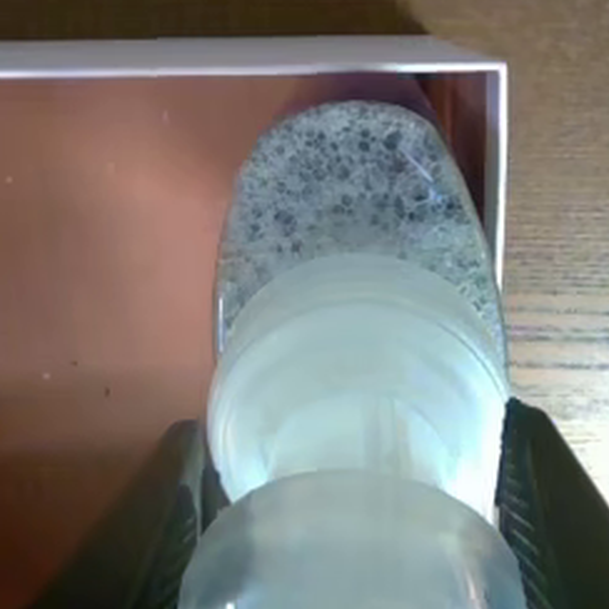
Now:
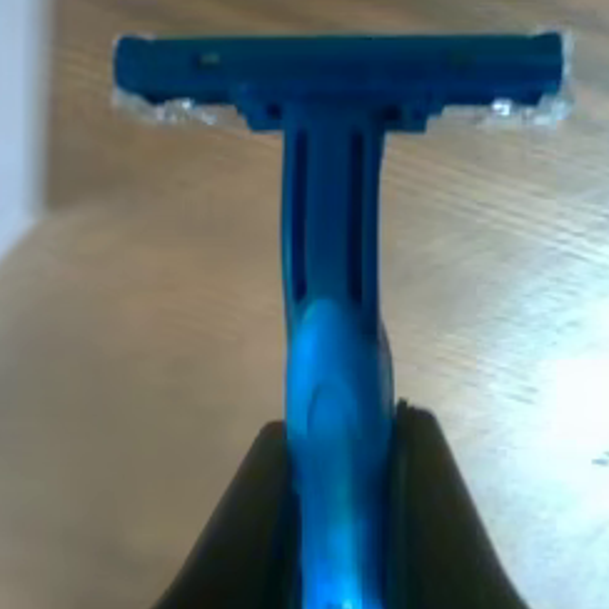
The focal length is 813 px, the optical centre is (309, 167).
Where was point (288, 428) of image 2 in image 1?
on the gripper
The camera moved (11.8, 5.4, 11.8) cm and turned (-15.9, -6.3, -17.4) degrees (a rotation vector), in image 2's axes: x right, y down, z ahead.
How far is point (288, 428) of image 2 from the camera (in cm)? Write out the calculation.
Same point in image 1: it moves with the camera, so can't triangulate
Estimated depth: about 8.2 cm
